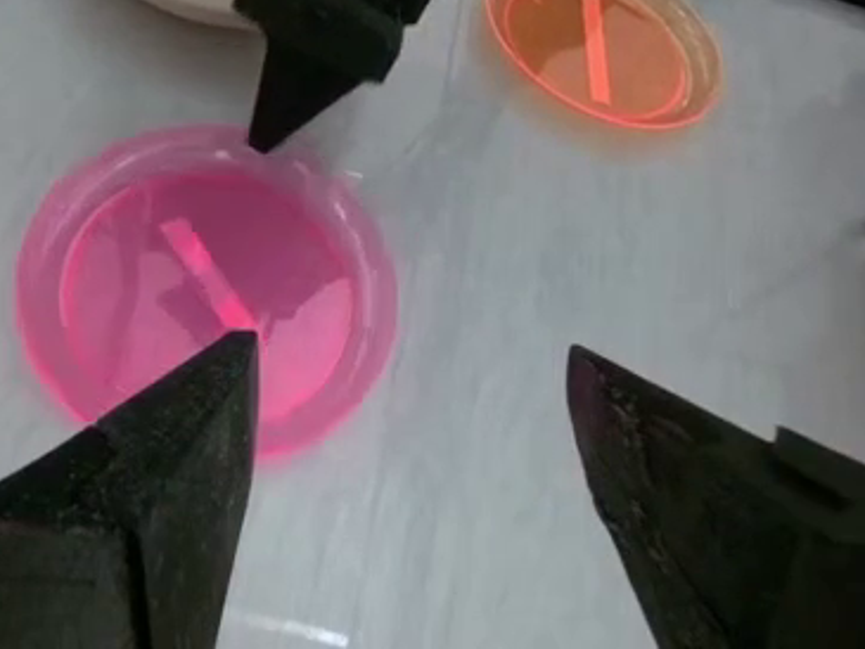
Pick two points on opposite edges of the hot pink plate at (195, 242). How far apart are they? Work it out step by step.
Real span: about 16.0 cm
Edges: (23, 247), (395, 321)
Span in the image = sqrt((395 - 23)^2 + (321 - 247)^2) = 379 px
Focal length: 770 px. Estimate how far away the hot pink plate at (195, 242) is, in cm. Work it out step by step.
Depth = focal length * real span / span in the image = 770 * 16.0 / 379 = 32.5 cm
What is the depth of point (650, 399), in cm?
8.3
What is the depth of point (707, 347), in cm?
36.8
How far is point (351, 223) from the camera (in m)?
0.358
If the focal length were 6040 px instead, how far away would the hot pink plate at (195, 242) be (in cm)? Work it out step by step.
Depth = focal length * real span / span in the image = 6040 * 16.0 / 379 = 255.0 cm
